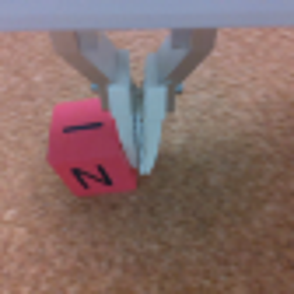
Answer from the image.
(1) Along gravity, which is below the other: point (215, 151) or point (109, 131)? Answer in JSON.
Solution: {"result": "point (215, 151)"}
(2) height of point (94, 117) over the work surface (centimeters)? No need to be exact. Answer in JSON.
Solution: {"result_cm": 5}
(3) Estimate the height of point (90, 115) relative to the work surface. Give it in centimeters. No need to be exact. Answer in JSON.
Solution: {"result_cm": 5}
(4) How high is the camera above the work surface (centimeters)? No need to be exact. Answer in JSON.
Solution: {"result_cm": 17}
